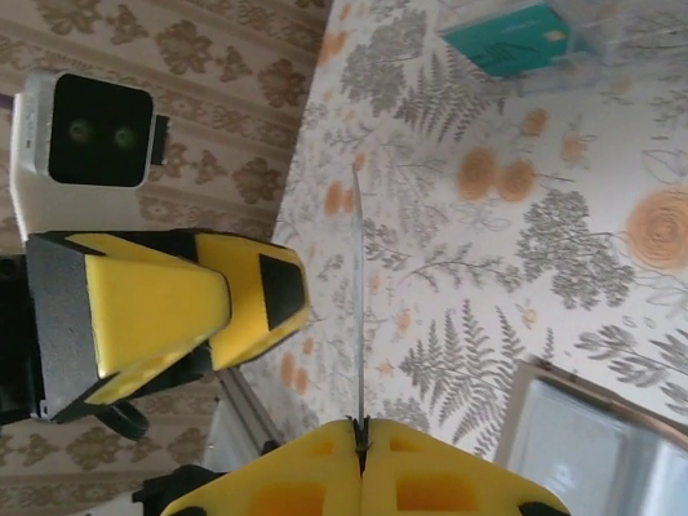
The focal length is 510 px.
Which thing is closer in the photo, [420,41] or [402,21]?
[420,41]

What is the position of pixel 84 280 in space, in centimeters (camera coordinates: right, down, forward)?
(-7.4, 0.6, 14.4)

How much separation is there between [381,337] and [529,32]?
0.26 metres

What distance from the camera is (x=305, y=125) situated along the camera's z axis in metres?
0.66

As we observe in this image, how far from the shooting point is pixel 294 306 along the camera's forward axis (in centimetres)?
18.0

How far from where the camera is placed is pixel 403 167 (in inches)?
17.64

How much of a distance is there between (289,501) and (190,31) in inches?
26.85

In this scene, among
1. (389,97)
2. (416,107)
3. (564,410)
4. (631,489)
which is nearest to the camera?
(631,489)

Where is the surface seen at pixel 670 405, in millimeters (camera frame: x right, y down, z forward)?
(152, 69, 230)

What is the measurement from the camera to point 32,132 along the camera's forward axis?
187mm

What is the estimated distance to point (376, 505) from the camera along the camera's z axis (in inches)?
2.47

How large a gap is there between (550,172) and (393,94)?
21.8 cm

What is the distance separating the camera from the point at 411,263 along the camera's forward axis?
16.38 inches

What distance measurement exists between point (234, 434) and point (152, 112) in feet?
1.87

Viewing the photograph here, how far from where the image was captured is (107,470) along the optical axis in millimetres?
730

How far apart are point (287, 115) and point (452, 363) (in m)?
0.49

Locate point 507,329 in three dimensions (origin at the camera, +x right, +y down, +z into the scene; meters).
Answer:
(0.104, 0.046, 0.319)

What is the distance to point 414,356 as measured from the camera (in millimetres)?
394

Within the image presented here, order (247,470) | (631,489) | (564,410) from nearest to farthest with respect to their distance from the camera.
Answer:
(247,470) < (631,489) < (564,410)

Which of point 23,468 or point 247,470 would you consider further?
point 23,468

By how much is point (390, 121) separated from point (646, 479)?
1.169 feet

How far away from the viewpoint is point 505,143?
346 mm

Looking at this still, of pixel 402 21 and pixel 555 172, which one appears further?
pixel 402 21
